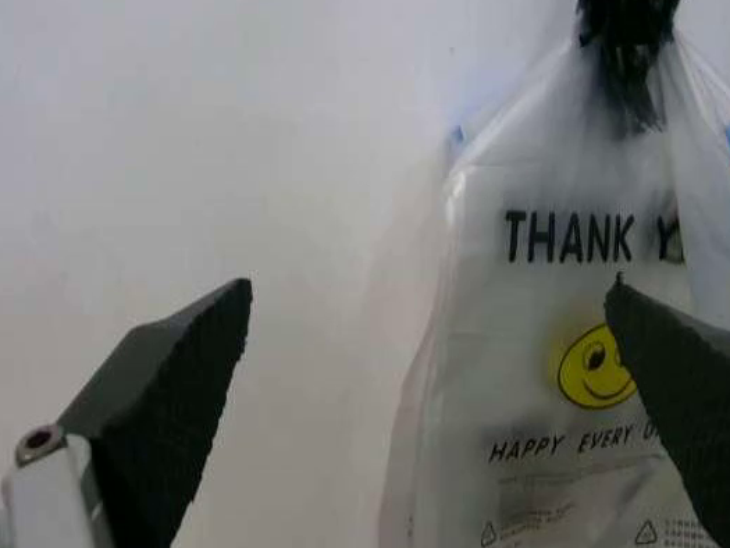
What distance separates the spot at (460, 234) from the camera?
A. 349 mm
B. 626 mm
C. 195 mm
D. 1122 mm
A.
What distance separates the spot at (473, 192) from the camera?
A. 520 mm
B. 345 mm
B.
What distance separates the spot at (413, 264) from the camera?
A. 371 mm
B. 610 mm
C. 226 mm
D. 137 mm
A.
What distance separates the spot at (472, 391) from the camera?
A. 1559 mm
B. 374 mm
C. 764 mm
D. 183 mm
B.
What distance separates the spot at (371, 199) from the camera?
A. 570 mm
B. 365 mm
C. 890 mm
B.
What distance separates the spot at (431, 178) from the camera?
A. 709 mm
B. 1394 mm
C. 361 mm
C.
